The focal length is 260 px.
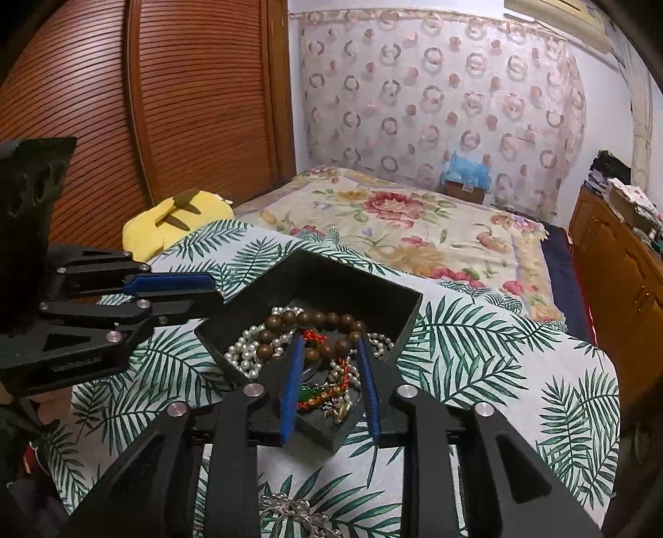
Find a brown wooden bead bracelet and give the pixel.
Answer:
(315, 321)

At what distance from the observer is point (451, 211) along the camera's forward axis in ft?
3.455

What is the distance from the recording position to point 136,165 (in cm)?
63.6

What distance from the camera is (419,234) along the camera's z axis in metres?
0.905

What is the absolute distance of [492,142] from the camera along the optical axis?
138.7 centimetres

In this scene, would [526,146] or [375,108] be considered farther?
[375,108]

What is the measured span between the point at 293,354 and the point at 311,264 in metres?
0.142

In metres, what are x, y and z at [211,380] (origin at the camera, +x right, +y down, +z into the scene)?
(-0.106, 0.091, 0.198)

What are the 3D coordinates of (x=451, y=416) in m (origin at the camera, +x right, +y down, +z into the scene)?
(0.040, 0.045, 0.068)

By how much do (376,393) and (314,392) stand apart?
11.5cm

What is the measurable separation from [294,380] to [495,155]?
6.733ft

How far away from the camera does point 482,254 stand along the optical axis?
80.4 cm

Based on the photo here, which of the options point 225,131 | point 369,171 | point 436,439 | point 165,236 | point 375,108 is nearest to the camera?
point 436,439

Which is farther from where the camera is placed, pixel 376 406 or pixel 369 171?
pixel 369 171

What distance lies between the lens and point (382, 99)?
156.9 centimetres

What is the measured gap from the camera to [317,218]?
3.290 ft

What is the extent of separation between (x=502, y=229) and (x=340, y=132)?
1.552 metres

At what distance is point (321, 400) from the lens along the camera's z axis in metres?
0.174
